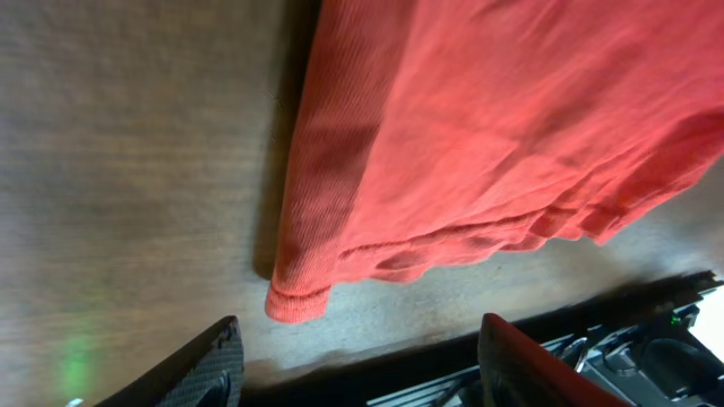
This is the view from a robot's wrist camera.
[INFO] depth of pixel (258, 183): 9.7 cm
[INFO] distance from pixel (686, 378) to pixel (204, 28): 48.3 cm
[INFO] pixel (204, 28) camera range: 6.7 cm
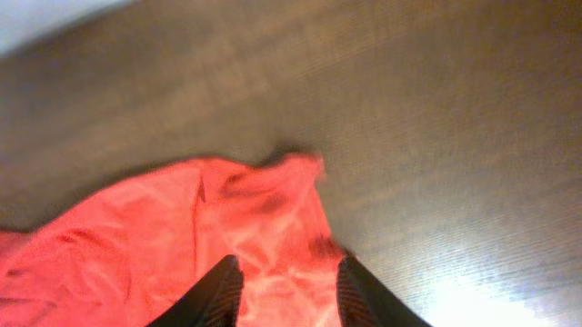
[INFO] depth of pixel (494, 56): 27.1 cm
[INFO] distance from pixel (208, 291) to pixel (201, 245): 25.0 cm
[INFO] pixel (201, 245) camera range: 30.2 cm
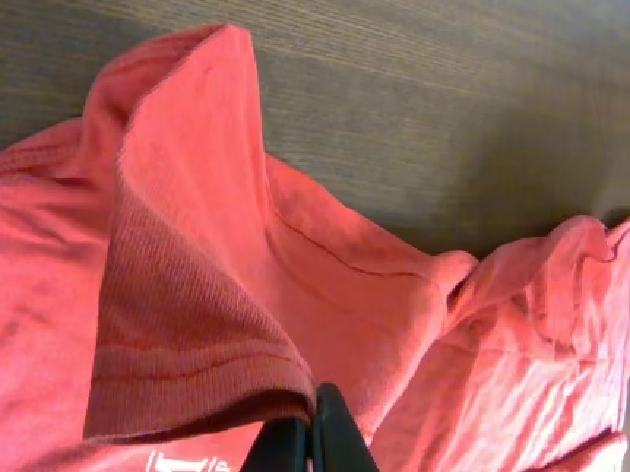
[INFO] depth of pixel (189, 65): 18.4 cm
[INFO] distance from pixel (91, 219) to pixel (502, 352): 32.4 cm
[INFO] pixel (119, 24) camera range: 19.5 cm
